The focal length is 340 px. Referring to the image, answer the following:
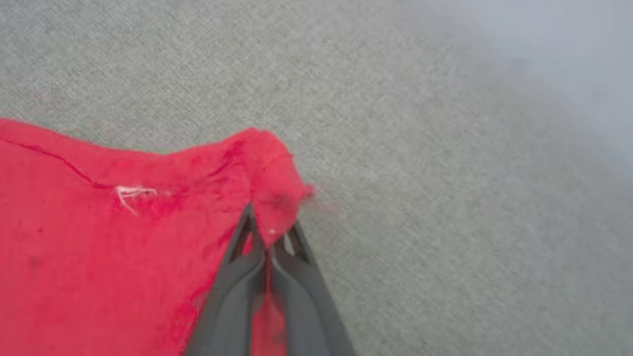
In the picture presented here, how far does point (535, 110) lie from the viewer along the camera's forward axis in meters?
0.26

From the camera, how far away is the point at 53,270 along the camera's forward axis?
129 mm

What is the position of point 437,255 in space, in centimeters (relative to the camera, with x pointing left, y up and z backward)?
(-6.4, -4.2, -19.3)

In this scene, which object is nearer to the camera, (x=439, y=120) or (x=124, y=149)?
(x=124, y=149)

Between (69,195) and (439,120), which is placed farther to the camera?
(439,120)

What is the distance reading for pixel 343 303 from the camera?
0.555 feet

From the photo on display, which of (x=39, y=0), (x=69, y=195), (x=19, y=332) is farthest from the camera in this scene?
(x=39, y=0)

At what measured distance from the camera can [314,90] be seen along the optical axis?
0.665ft

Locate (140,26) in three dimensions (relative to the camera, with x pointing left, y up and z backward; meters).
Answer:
(0.099, 0.087, -0.183)

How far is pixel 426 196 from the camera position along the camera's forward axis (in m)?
0.20

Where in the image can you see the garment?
[266,167]

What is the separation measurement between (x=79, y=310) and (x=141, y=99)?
10.7cm

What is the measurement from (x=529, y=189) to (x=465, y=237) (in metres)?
0.06

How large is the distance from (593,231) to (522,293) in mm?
75

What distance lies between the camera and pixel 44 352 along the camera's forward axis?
11.4cm

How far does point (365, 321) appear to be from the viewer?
0.17m

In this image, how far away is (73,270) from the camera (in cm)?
13.1

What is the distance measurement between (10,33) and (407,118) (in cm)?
22.9
